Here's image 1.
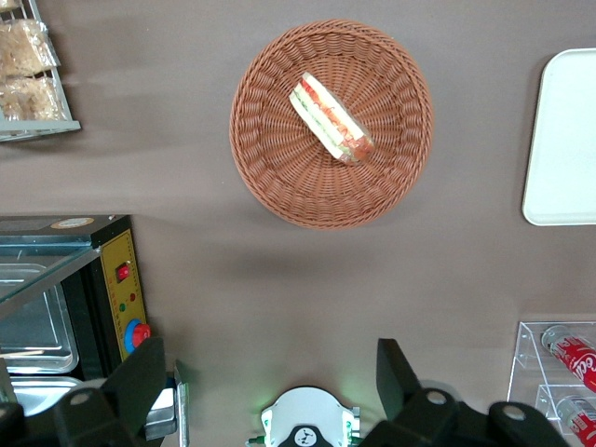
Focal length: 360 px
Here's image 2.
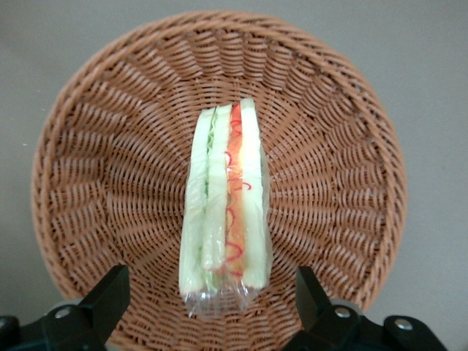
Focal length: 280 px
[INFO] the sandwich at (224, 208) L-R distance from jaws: 0.6 centimetres to the right.
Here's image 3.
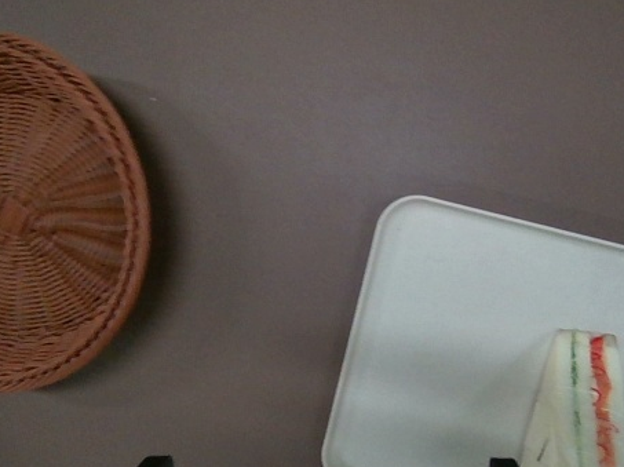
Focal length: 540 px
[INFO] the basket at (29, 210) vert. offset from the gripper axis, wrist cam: 7.3 centimetres up.
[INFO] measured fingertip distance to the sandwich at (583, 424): 34.3 centimetres.
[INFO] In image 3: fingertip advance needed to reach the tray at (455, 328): 29.5 centimetres.
